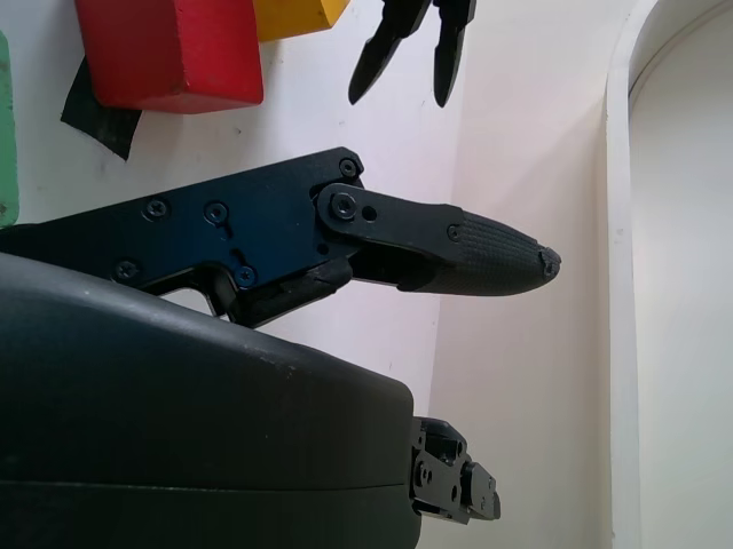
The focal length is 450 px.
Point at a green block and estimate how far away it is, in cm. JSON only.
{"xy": [6, 136], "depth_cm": 10.8}
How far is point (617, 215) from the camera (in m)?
0.438
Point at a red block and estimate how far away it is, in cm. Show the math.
Pixel: (172, 52)
Edge pixels: (87, 57), (259, 57)
Apparent size = 259 - 87 = 172 px
Real size ~ 6.4 cm
Depth = focal length * real size / apparent size = 450 * 6.4 / 172 = 16.7 cm
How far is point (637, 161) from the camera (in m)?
0.568
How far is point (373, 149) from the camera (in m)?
0.404
